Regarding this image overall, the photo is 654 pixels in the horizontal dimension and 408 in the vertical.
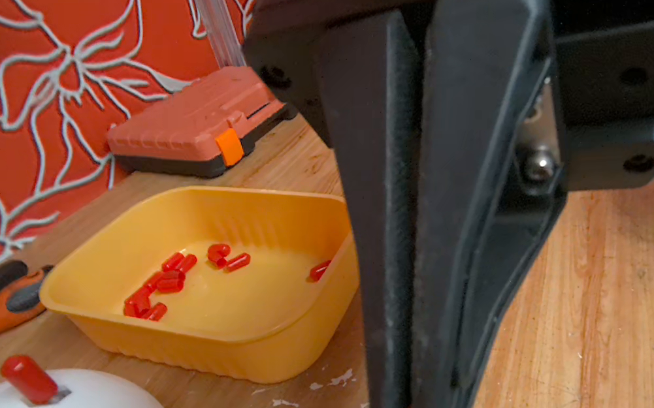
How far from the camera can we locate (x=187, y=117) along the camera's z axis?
27.58 inches

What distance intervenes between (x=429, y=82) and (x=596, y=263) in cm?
34.2

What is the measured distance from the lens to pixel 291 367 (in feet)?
1.06

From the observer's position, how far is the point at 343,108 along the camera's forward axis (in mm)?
99

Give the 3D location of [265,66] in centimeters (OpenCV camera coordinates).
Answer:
(-1.4, -3.2, 12.4)

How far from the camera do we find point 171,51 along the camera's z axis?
32.79 inches

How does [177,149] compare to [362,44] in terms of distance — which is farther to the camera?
[177,149]

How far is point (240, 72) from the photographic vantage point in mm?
848

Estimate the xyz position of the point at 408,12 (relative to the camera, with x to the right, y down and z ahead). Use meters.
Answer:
(0.018, -0.037, 0.095)

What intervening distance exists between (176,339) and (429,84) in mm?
296

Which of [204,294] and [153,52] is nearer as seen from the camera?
[204,294]

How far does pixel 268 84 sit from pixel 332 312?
0.24 meters

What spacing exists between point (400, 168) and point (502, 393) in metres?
0.25

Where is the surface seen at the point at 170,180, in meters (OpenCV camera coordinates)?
(-0.208, -0.026, 0.682)

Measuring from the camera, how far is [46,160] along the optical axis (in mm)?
677

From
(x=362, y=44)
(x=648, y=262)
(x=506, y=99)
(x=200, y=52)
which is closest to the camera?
(x=506, y=99)

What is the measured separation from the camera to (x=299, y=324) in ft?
1.01

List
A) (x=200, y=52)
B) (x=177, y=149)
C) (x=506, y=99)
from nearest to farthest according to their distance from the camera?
(x=506, y=99)
(x=177, y=149)
(x=200, y=52)

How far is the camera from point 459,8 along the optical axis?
8.6cm

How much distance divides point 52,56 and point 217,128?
0.731 ft

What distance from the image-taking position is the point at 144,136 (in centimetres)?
68.5

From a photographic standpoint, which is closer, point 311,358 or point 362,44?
point 362,44

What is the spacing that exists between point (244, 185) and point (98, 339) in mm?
269
